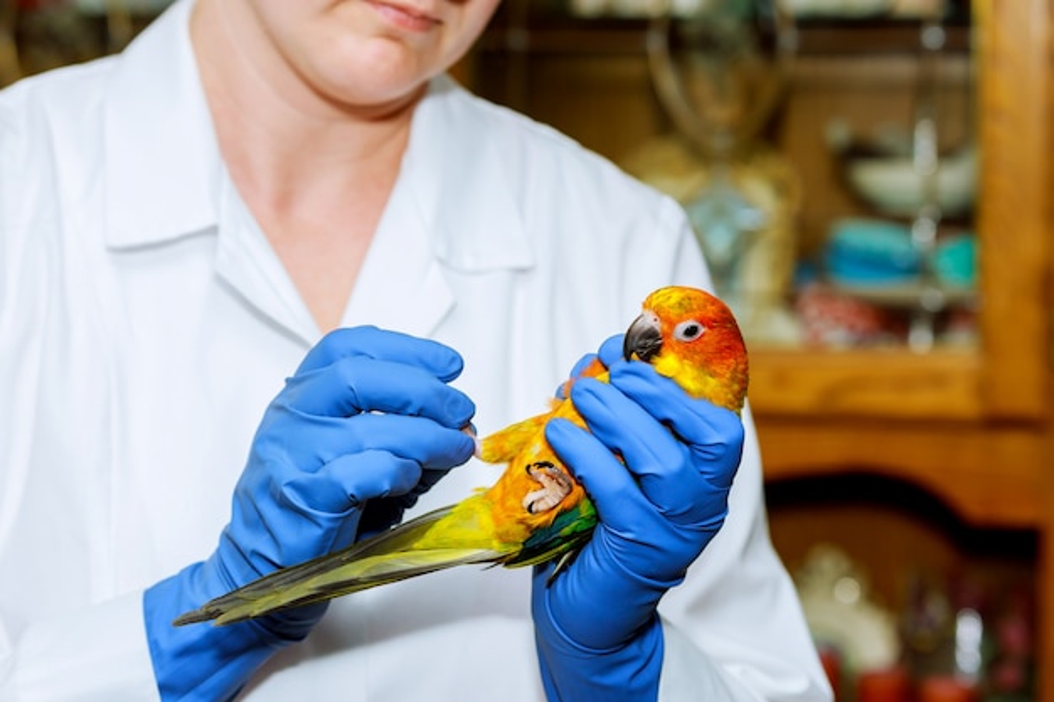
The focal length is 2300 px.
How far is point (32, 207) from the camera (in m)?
1.089
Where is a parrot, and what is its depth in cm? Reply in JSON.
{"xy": [527, 478], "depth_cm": 94.8}
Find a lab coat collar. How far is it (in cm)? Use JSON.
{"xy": [194, 165], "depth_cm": 111.3}
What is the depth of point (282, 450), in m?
0.974
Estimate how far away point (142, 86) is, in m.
1.136
